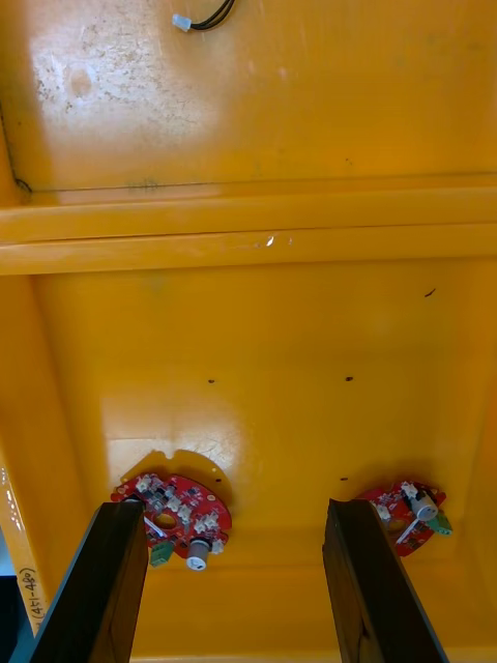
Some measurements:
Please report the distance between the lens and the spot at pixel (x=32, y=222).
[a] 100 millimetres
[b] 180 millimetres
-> b
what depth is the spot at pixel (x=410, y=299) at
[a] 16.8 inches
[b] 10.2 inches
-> b
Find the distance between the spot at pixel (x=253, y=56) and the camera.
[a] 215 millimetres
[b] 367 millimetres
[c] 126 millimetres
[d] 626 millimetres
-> a
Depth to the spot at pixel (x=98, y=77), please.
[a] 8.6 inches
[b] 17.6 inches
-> a
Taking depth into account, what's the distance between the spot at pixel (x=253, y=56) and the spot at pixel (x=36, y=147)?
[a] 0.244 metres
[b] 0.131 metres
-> b
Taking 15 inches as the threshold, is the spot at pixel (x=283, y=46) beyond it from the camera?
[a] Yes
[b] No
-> b
